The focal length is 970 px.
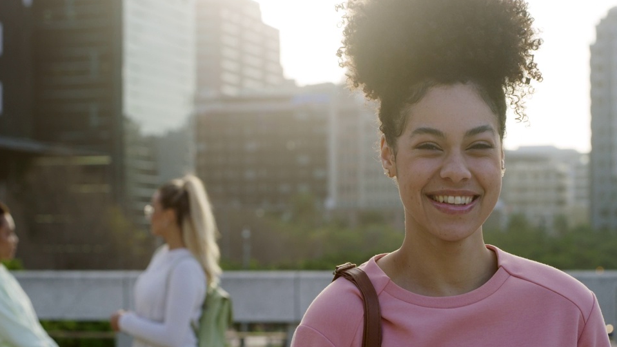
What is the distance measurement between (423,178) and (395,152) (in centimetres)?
10

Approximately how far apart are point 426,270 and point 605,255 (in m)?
55.7

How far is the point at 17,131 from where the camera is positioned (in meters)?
65.6

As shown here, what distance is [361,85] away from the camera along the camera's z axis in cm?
210

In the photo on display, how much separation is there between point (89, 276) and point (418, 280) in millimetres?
10638

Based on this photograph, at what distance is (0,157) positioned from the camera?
6627 cm

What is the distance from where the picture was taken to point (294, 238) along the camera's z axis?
7889cm

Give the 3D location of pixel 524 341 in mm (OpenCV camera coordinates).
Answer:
(426, 331, 1905)

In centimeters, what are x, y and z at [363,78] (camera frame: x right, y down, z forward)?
(12, -20, 207)

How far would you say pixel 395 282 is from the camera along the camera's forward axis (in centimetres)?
196

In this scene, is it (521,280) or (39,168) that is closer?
(521,280)

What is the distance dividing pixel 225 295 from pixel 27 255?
178 ft

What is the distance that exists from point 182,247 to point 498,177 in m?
3.35

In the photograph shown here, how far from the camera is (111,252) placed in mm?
65424

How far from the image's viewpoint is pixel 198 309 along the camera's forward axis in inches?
201

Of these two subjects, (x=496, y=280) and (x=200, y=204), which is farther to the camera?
(x=200, y=204)

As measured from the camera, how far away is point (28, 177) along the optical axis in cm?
7050

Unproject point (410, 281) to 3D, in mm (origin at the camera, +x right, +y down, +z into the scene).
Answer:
(209, 221, 1981)

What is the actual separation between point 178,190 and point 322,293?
3518 mm

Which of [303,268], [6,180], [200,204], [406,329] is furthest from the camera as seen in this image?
[6,180]

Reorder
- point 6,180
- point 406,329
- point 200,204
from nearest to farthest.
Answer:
point 406,329 < point 200,204 < point 6,180

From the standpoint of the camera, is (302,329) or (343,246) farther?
(343,246)

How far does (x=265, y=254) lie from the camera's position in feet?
241
